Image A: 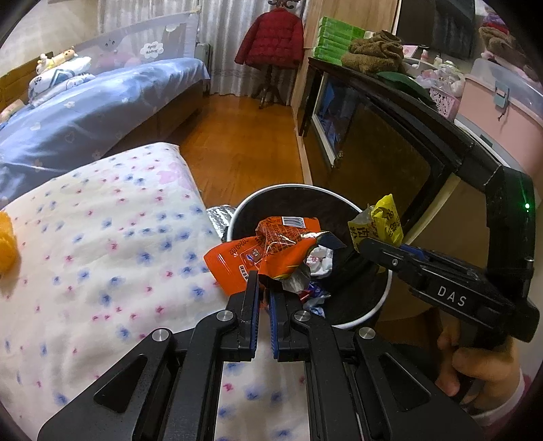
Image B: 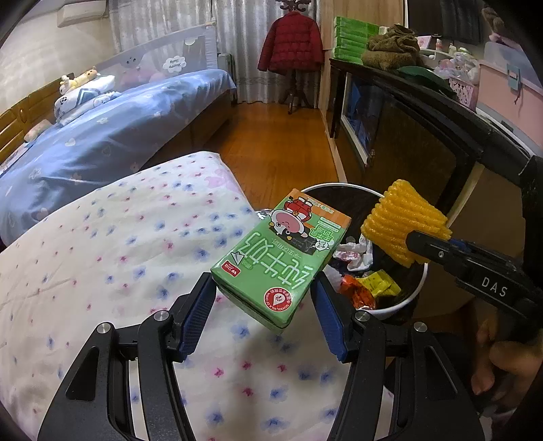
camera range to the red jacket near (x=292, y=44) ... 143.6 centimetres
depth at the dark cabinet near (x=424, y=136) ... 27.9 centimetres
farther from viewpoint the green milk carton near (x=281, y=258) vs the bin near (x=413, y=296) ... the bin
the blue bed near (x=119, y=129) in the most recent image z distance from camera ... 54.1 centimetres
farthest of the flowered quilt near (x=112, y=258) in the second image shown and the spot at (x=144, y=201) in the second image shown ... the spot at (x=144, y=201) in the second image shown
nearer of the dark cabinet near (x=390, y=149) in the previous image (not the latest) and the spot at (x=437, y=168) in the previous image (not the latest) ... the spot at (x=437, y=168) in the previous image (not the latest)
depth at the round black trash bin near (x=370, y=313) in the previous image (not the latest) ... 17.3 centimetres
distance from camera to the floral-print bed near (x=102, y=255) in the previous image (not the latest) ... 15.5 centimetres
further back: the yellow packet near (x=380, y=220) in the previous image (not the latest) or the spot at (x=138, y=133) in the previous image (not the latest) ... the spot at (x=138, y=133) in the previous image (not the latest)
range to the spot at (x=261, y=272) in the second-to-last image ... 9.8 centimetres
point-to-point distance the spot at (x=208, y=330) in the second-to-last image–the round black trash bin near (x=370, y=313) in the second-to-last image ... 17.2 centimetres
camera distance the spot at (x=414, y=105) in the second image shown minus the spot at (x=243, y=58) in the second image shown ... -154.2 centimetres
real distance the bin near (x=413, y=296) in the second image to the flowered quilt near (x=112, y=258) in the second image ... 33.1 centimetres
